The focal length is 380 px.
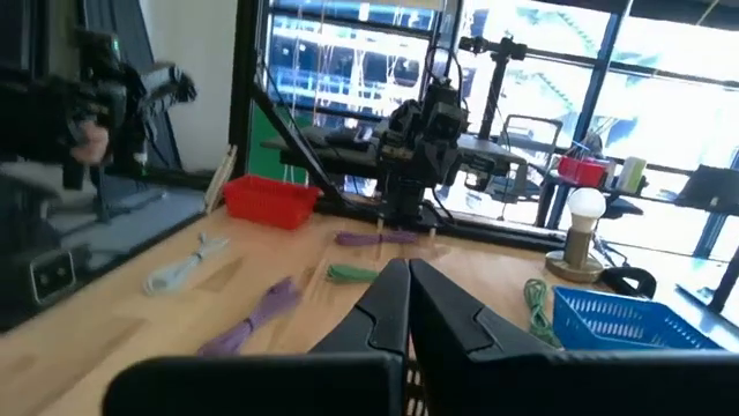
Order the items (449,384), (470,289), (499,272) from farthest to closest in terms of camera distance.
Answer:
(499,272)
(470,289)
(449,384)

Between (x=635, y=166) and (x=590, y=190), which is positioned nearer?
(x=590, y=190)

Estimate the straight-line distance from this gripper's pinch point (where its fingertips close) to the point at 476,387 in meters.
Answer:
0.055

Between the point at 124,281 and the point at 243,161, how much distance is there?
1.230ft

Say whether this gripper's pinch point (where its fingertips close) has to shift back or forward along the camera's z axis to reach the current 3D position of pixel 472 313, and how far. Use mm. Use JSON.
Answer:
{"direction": "back", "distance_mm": 39}

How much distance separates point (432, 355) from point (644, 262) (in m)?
4.304

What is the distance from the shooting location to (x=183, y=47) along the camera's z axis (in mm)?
3222

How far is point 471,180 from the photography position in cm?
62.6

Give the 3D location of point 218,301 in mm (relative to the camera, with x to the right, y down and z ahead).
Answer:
(-183, 107, 430)

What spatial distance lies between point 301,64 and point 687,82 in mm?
3645

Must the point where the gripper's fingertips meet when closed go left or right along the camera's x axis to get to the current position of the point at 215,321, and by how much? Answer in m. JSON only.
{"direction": "left", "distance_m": 0.182}

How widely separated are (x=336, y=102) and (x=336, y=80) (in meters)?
0.206

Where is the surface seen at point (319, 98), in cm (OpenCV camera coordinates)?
(-56.6, -107.9, 367.6)

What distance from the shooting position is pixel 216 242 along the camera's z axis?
1.859 ft

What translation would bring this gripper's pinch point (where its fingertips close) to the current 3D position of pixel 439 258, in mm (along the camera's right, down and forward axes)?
(99, 69, 548)

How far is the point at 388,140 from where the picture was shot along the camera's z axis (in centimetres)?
59.4

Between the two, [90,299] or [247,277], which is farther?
[247,277]

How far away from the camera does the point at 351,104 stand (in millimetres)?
3664

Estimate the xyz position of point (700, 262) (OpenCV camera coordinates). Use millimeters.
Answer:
(3266, 549, 3734)

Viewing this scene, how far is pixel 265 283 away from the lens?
48.3 cm

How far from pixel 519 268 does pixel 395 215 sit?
0.849ft

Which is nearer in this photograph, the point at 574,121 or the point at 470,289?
the point at 470,289

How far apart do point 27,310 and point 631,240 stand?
14.712ft

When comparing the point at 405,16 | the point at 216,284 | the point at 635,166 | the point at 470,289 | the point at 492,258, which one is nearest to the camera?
the point at 216,284

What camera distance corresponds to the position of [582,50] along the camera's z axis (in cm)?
348.7

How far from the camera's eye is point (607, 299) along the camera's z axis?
0.481m

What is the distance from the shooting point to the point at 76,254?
39.7 cm
